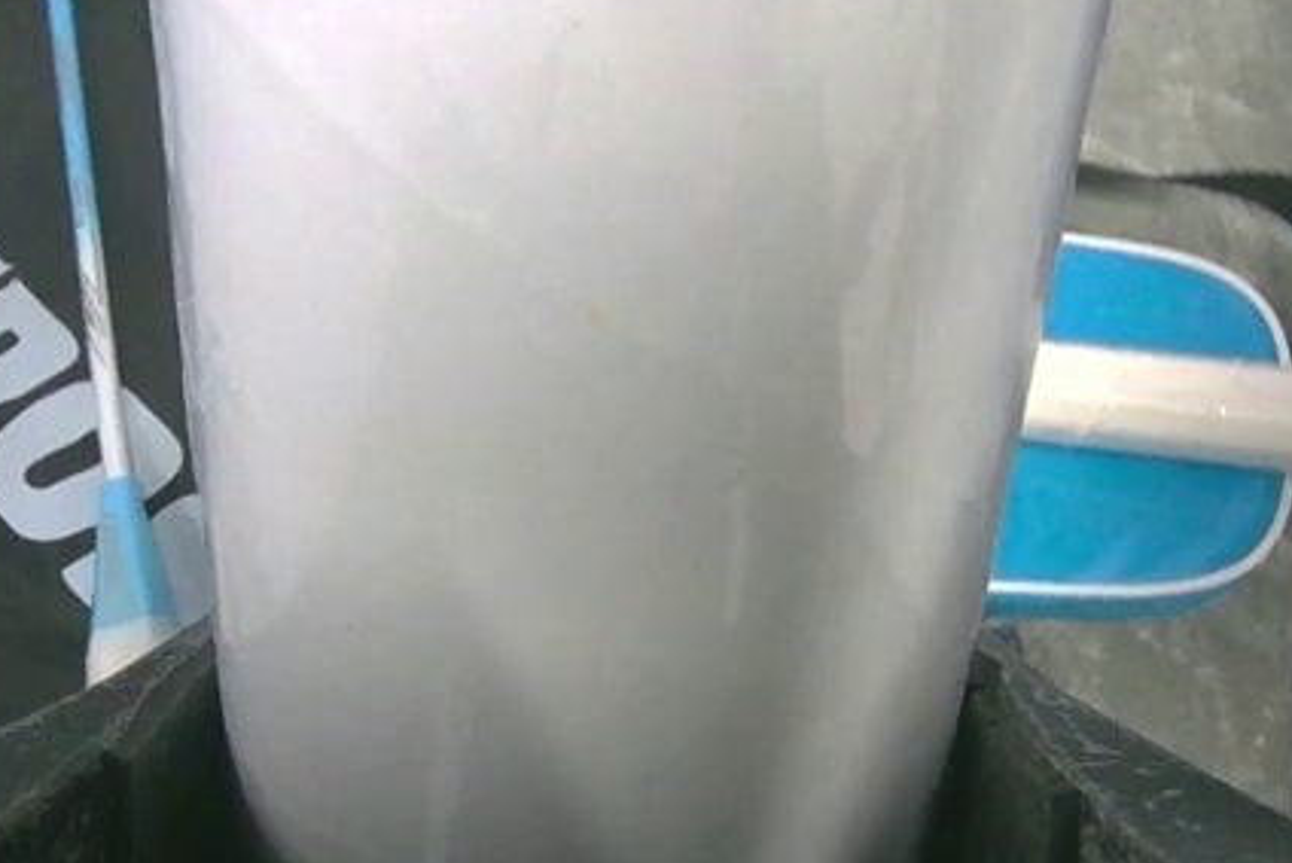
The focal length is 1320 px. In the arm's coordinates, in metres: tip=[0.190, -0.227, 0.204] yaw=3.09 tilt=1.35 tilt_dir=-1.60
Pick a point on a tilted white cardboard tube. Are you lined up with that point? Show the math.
Tilted white cardboard tube: at (623, 178)
Spot straight below the gripper: (607, 611)
Offset right in the picture ≈ 0.012 m
Offset up in the picture ≈ -0.009 m (measured in the arm's xy plane; from this camera angle, the point appears above the landing spot)
Picture right, in the arm's axes = (cos(yaw), sin(yaw)) = (cos(3.09), sin(3.09)) = (-0.999, 0.052)
Picture up, in the arm's axes = (-sin(yaw), cos(yaw)) = (-0.052, -0.999)
Move = offset right · picture right + offset up · picture up = 0.012 · (-0.999, 0.052) + (-0.009) · (-0.052, -0.999) = (-0.012, 0.010) m
Target = tip + move = (0.190, -0.227) + (-0.012, 0.010) = (0.178, -0.217) m
Distance to move = √((-0.012)² + 0.010²) = 0.016 m
Lined up (within 0.02 m)? 0.016 < 0.02, so yes
